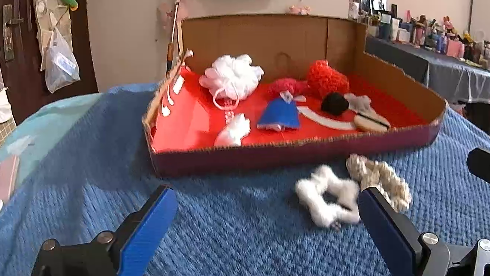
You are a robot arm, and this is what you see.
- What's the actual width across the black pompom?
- ~0.034 meters
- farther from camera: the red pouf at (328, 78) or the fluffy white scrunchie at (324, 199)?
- the red pouf
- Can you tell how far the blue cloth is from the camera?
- ~0.302 meters
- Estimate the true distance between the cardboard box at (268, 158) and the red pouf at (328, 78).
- ~0.221 meters
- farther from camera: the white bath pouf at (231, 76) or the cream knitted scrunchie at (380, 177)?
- the white bath pouf
